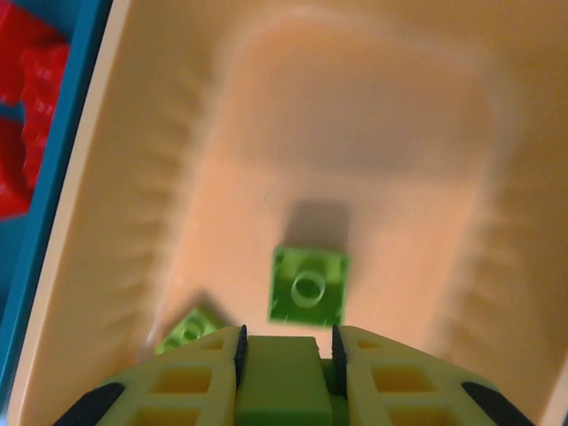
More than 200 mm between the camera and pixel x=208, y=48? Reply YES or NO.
NO
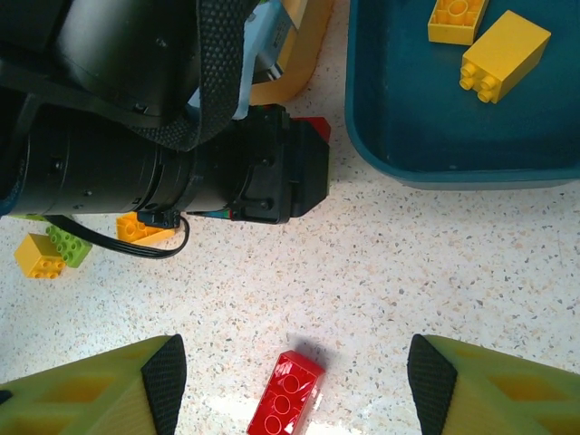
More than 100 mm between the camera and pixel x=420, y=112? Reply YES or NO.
YES
